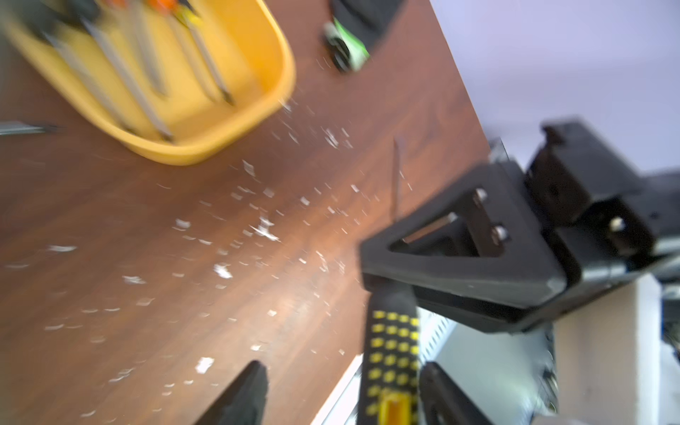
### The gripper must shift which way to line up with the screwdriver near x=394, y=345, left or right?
right

